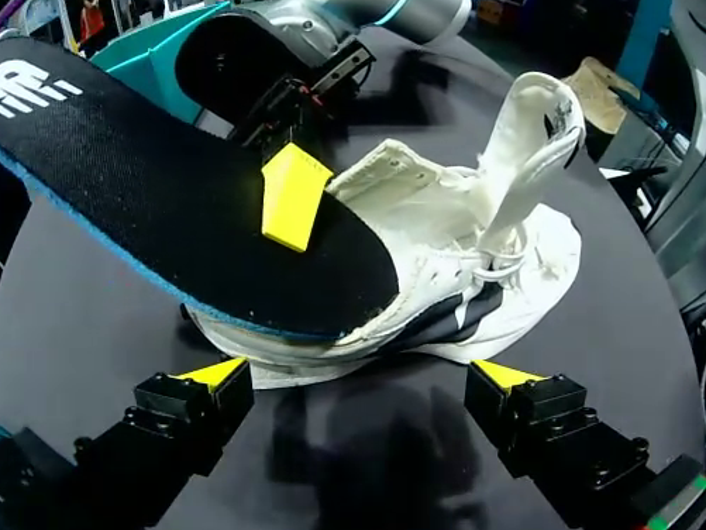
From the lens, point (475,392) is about 9.9 cm away.
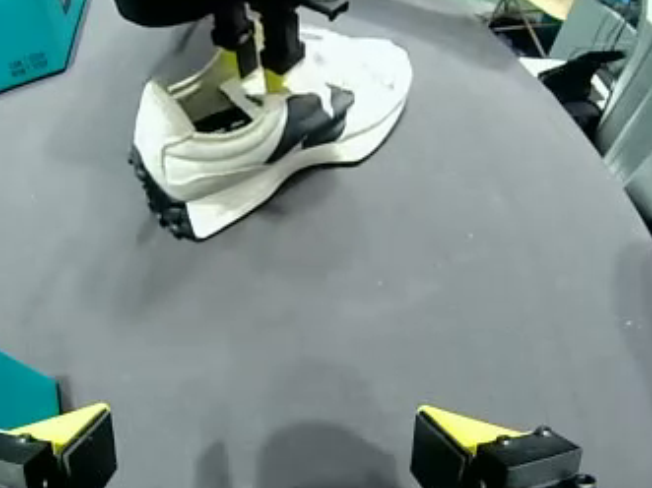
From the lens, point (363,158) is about 37.7 cm away.
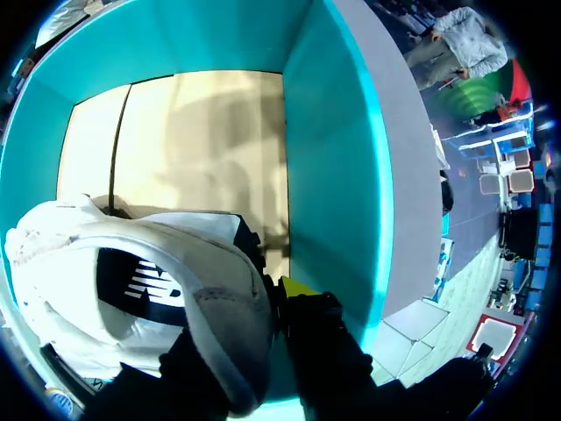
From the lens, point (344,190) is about 9.8 cm away.
